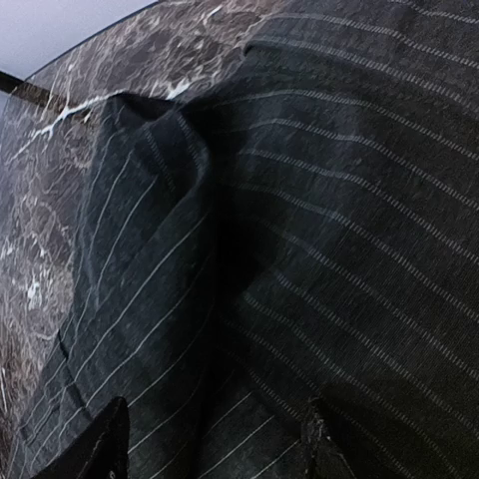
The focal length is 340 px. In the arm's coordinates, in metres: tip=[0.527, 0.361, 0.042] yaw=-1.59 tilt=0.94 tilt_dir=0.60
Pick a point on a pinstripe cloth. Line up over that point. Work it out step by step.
Pinstripe cloth: at (319, 229)
Where the gripper would land: (239, 406)
Gap right in the picture ≈ 0.031 m
Gap up in the picture ≈ 0.055 m
Picture right, in the arm's axes = (cos(yaw), sin(yaw)) = (cos(-1.59), sin(-1.59)) = (-0.019, -1.000)
Picture up, in the arm's axes = (-sin(yaw), cos(yaw)) = (1.000, -0.019)
Move = gap right × picture right + gap up × picture up = 0.031 × (-0.019, -1.000) + 0.055 × (1.000, -0.019) = (0.054, -0.032) m
Goal = tip + move = (0.527, 0.361) + (0.054, -0.032) = (0.581, 0.329) m
Length of the move = √(0.054² + (-0.032)²) = 0.063 m
Lined up before the move (within 0.02 m)? 0.063 ≥ 0.02, so no
